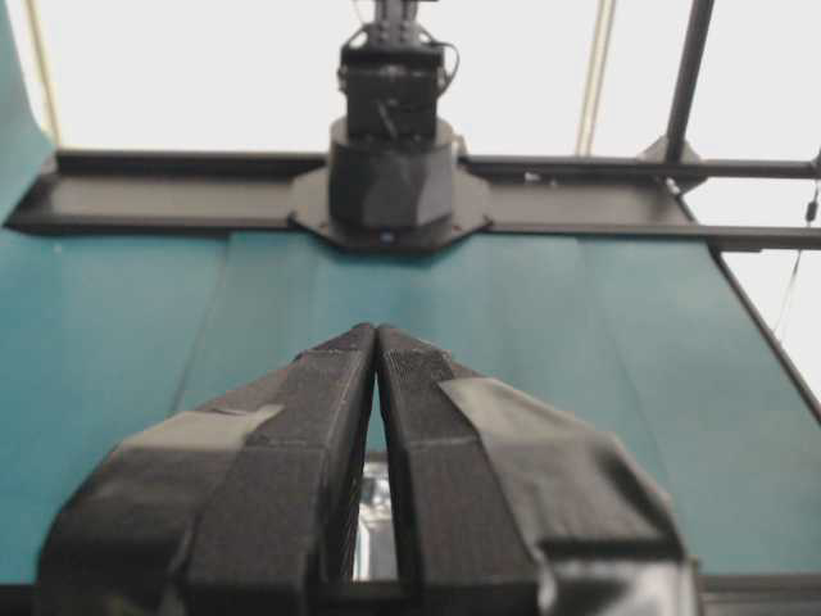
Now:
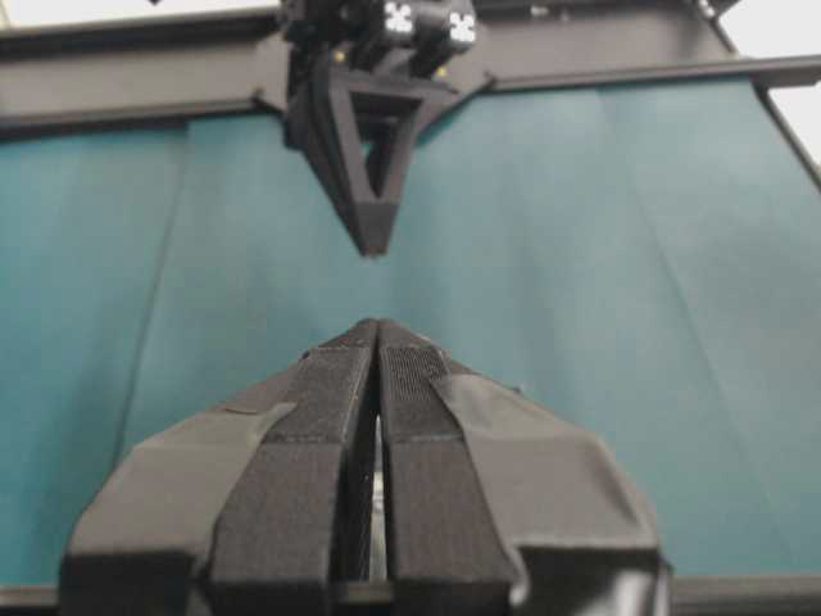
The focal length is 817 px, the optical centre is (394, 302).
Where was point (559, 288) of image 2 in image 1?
[534, 379]
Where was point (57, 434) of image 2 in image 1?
[99, 456]
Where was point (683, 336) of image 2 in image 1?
[634, 423]
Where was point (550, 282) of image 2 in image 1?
[527, 375]
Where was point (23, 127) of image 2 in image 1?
[89, 225]
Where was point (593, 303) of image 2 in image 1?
[561, 393]
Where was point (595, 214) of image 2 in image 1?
[569, 329]
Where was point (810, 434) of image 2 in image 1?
[735, 503]
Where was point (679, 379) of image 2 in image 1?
[629, 453]
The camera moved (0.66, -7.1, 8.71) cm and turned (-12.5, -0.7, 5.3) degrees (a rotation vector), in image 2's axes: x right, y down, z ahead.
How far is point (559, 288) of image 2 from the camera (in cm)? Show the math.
Same point in image 1: (534, 379)
Lens distortion: small
Corrected for the turn = (534, 379) rotated by (12.5, 0.7, -5.3) degrees = (543, 186)
Disparity in y = 186 − 288 = -102 px
Pixels from centre = 186 − 302 = -116 px
Depth = (focal length × move down − pixels from centre × move ahead) / disparity = (817 × (-7.1) − (-116) × 8.71) / (-102) = (-5800.7 − (-1010.36)) / (-102) = -4790.34 / (-102) = 47.0 cm
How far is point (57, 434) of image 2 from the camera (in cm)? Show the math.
Same point in image 1: (99, 456)
Lens distortion: small
Corrected for the turn = (99, 456) rotated by (12.5, 0.7, -5.3) degrees = (123, 301)
Disparity in y = 301 − 434 = -133 px
Pixels from centre = 301 − 302 = -1 px
Depth = (focal length × move down − pixels from centre × move ahead) / disparity = (817 × (-7.1) − (-1) × 8.71) / (-133) = (-5800.7 − (-8.71)) / (-133) = -5791.99 / (-133) = 43.5 cm
